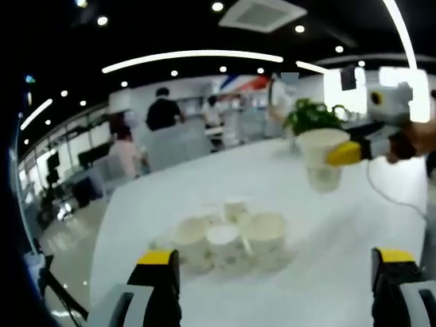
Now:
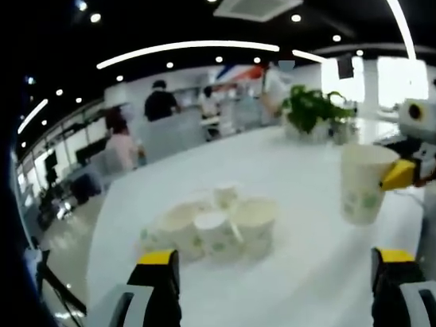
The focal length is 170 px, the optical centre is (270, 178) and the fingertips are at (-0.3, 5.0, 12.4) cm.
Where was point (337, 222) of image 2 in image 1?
[346, 237]
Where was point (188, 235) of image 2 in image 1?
[199, 248]
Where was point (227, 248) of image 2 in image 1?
[239, 261]
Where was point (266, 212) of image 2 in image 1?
[277, 226]
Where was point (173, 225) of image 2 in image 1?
[185, 239]
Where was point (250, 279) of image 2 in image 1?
[260, 290]
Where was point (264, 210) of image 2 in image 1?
[275, 225]
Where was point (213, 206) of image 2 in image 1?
[223, 220]
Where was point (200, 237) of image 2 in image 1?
[211, 250]
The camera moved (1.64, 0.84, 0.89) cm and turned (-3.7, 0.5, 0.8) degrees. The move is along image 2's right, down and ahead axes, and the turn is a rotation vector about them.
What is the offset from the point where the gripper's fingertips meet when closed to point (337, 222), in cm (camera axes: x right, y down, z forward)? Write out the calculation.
Same point in image 1: (346, 237)
Lens distortion: too large to triangulate
Estimated depth ≈ 31.7 cm
Right of the camera ≈ 13.7 cm
Down from the camera ≈ 8.8 cm
From the fingertips = (right, down, depth) - fingertips = (13.7, 8.8, 31.7) - (-0.3, 5.0, 12.4) = (14.0, 3.8, 19.3) cm
Would closing now pinch that exact spot? no
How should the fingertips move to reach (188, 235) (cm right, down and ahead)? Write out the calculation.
Same point in image 1: (199, 248)
Lens distortion: too large to triangulate
Estimated depth ≈ 23.5 cm
Right of the camera ≈ -12.9 cm
Down from the camera ≈ 8.9 cm
From the fingertips = (right, down, depth) - fingertips = (-12.9, 8.9, 23.5) - (-0.3, 5.0, 12.4) = (-12.6, 3.9, 11.1) cm
Would closing now pinch that exact spot? no
